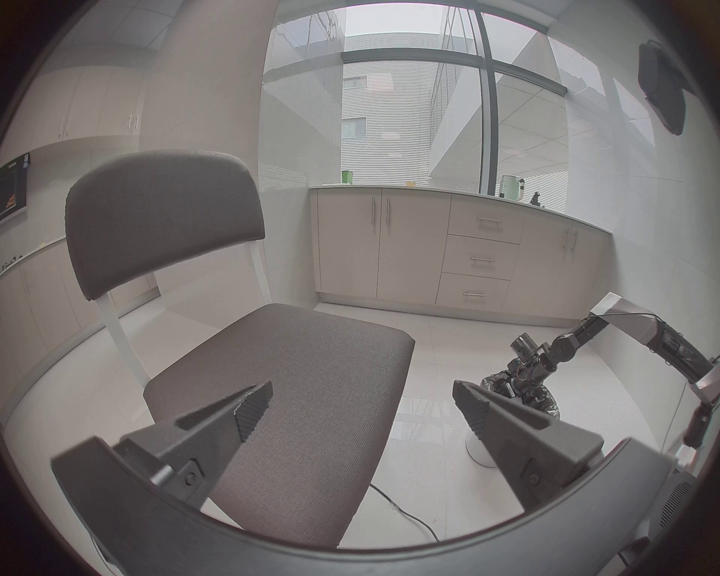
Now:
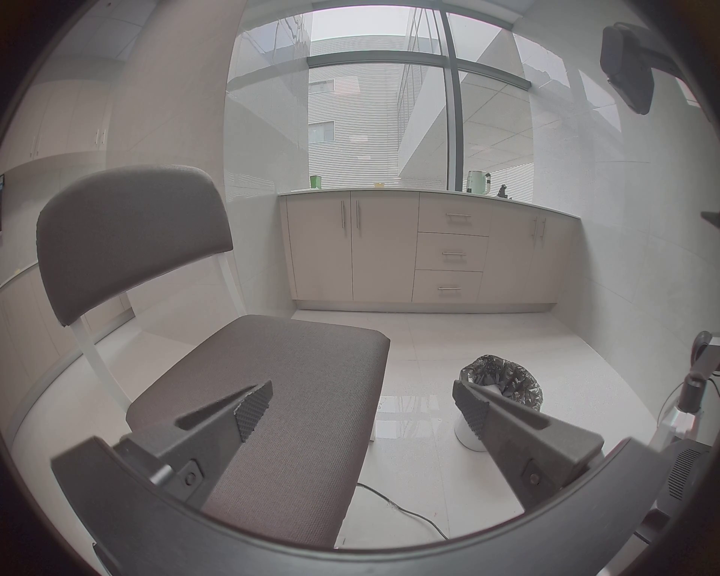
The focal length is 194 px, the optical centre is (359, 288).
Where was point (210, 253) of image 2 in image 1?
[243, 240]
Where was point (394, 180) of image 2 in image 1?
[425, 179]
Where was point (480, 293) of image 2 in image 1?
[505, 302]
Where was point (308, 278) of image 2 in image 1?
[333, 272]
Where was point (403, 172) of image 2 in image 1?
[434, 172]
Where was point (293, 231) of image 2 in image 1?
[322, 224]
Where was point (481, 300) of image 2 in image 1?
[506, 309]
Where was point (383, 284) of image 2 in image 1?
[408, 284]
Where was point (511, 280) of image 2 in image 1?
[538, 292]
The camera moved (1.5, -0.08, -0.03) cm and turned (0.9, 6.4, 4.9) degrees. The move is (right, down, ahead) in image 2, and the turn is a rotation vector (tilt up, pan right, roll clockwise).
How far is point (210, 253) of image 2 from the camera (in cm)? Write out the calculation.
Match in image 1: (243, 240)
Lens distortion: too large to triangulate
Depth ≈ 35.6 cm
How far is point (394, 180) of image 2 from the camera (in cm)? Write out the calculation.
Match in image 1: (425, 179)
Lens distortion: too large to triangulate
Depth ≈ 150.0 cm
